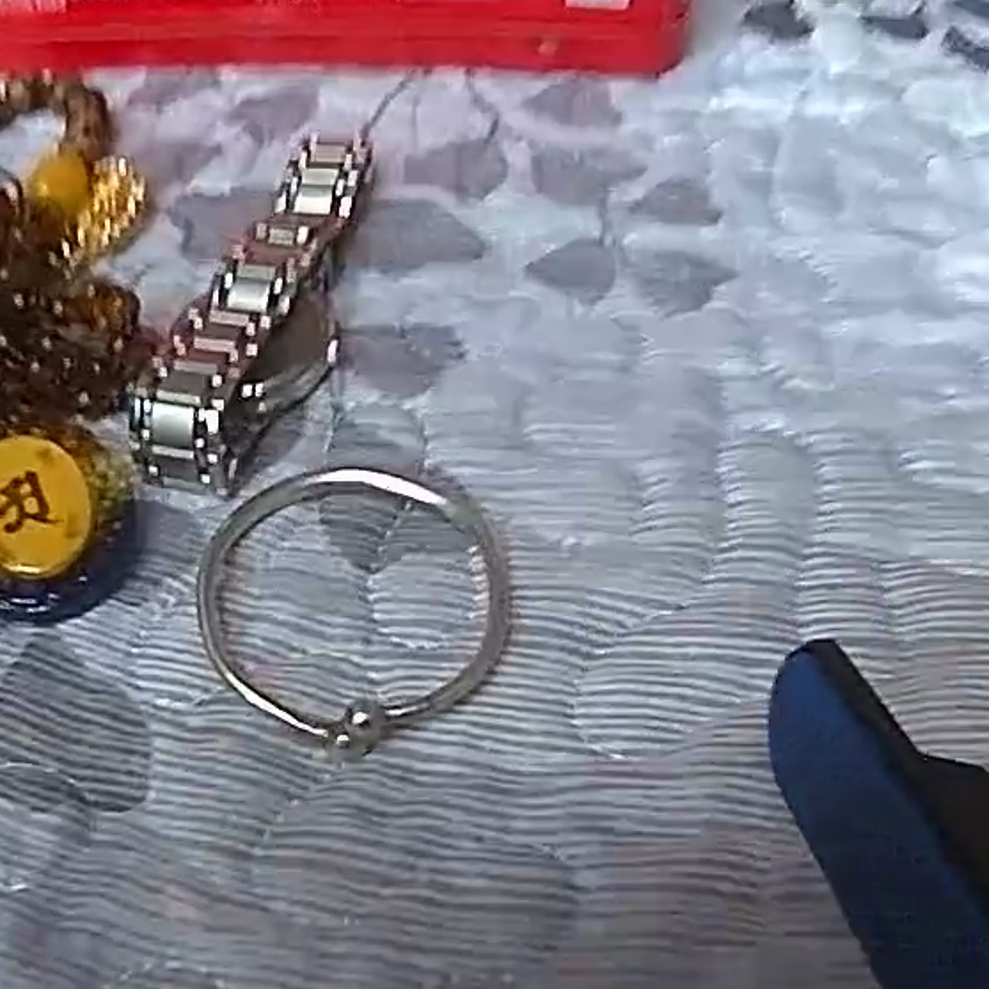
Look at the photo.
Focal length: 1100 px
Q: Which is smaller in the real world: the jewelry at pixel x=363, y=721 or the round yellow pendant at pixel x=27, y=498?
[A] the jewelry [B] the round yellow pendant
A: B
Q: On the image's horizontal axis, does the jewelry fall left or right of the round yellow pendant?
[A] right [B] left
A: A
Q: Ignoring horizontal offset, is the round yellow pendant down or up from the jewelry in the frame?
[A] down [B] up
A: B
